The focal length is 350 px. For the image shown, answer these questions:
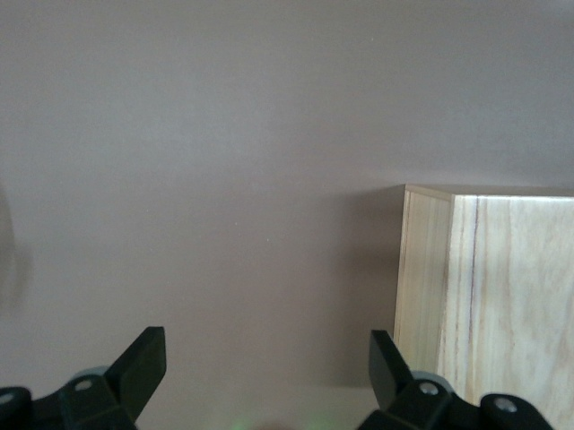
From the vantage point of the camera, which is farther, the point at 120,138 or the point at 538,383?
the point at 120,138

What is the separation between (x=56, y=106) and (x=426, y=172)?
68.2 cm

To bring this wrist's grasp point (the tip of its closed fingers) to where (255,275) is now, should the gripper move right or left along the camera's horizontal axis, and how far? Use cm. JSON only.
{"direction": "left", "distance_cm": 5.6}

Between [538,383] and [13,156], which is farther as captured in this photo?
[13,156]

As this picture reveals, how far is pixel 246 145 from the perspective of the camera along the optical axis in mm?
626

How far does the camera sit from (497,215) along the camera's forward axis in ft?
1.386

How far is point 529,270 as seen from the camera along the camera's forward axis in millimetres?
433

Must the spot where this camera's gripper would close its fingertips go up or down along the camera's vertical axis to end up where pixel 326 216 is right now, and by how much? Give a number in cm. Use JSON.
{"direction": "up", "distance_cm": 6.7}

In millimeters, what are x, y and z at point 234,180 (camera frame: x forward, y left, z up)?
(637, 101, 70)

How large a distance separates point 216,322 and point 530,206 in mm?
553

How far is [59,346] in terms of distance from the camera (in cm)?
69.9

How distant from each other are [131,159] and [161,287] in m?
0.250

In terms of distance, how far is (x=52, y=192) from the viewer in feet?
2.138

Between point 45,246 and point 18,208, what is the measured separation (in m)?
0.087

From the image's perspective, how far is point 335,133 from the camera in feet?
2.028

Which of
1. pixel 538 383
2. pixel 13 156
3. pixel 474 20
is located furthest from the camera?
pixel 13 156

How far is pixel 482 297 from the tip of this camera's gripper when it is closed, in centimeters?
37.8

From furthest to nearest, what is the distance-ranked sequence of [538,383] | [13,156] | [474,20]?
[13,156] → [474,20] → [538,383]

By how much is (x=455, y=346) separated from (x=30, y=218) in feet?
2.505

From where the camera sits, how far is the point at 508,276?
0.434 m

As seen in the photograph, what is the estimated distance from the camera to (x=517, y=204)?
0.420m

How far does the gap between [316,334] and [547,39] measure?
2.164 feet

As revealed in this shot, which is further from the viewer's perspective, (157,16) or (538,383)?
(157,16)

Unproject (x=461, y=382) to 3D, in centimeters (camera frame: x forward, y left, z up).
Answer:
(45.9, -22.8, -21.9)

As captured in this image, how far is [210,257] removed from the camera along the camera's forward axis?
0.661 m

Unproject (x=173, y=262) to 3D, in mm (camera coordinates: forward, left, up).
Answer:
(665, 223, -85)

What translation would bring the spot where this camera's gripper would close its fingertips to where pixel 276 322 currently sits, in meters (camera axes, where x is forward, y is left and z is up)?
(0.512, 0.015, -0.141)
